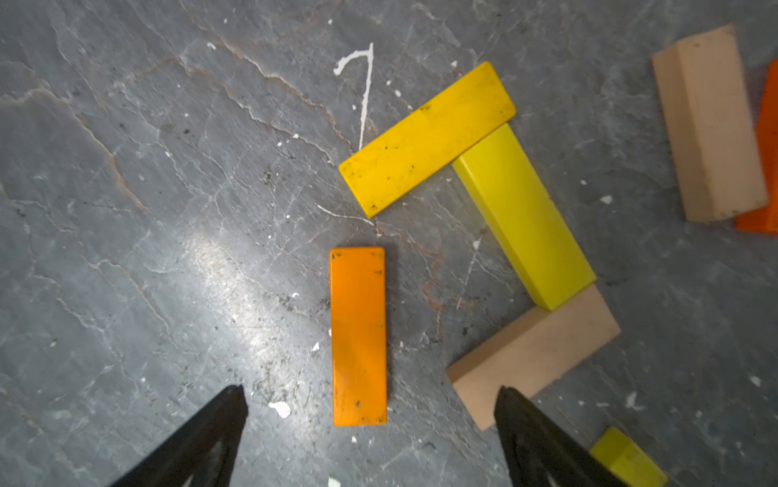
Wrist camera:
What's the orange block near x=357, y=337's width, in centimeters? 2.7 cm
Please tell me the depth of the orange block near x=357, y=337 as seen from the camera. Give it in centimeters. 13.9 cm
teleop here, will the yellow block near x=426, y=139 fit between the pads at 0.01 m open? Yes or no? no
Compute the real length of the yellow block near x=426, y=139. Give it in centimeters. 8.9 cm
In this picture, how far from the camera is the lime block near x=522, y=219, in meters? 0.137 m
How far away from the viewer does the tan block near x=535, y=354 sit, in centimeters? 14.1 cm
